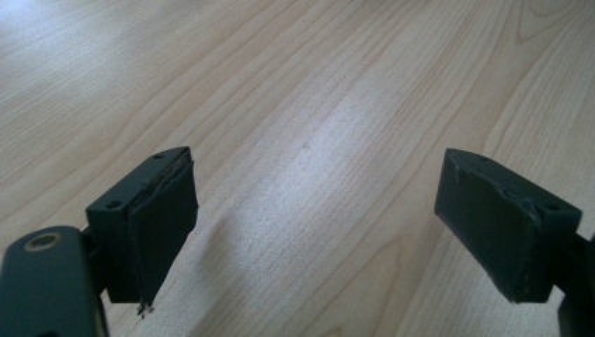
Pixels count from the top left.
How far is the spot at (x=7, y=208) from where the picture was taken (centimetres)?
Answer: 12.3 cm.
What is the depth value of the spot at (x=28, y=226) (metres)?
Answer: About 0.120 m from the camera.
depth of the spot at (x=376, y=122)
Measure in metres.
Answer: 0.144 m, roughly.
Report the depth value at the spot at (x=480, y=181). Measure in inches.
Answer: I'd say 3.1 in.
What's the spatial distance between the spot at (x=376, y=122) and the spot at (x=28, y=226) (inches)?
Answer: Best guess: 6.0 in.
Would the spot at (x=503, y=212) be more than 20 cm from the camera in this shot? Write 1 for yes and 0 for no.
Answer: 0
